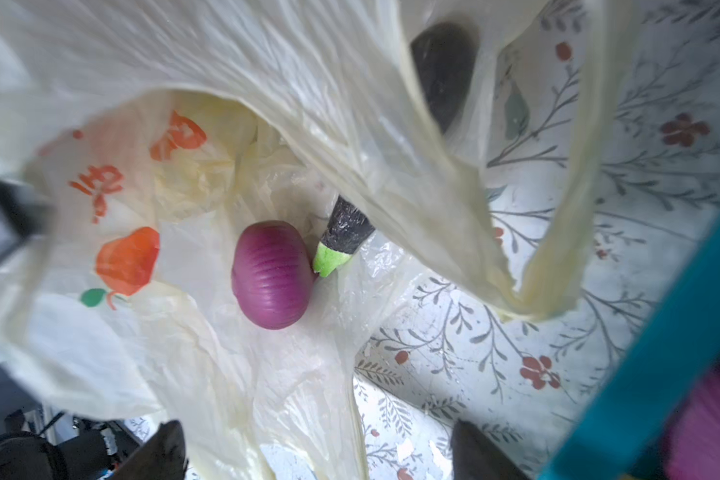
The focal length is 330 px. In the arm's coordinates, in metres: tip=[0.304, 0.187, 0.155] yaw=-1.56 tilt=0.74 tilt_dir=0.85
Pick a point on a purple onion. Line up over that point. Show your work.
Purple onion: pixel (270, 276)
Where the gripper would land: (440, 336)
Gap right in the image ≈ -0.085 m
Gap up in the image ≈ 0.038 m
Image right, in the arm's axes = (cos(yaw), sin(yaw)) = (cos(-1.56), sin(-1.56)) = (0.011, -1.000)
Image up, in the arm's axes = (-sin(yaw), cos(yaw)) = (1.000, 0.011)
Move = gap right × image right + gap up × image up = -0.085 × (0.011, -1.000) + 0.038 × (1.000, 0.011) = (0.037, 0.085) m
New position = tip + move = (0.304, 0.187) + (0.037, 0.085) = (0.341, 0.272) m
Length of the move = √(0.037² + 0.085²) = 0.093 m
Lined up already (within 0.02 m)? 0.093 ≥ 0.02, so no
